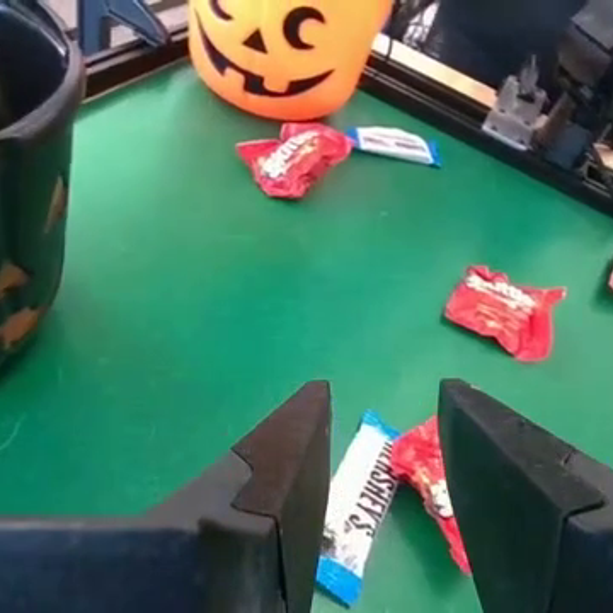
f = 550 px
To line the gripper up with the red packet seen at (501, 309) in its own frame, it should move 10 centimeters to the right and 7 centimeters down.
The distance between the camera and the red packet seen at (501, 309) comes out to 38 centimeters.
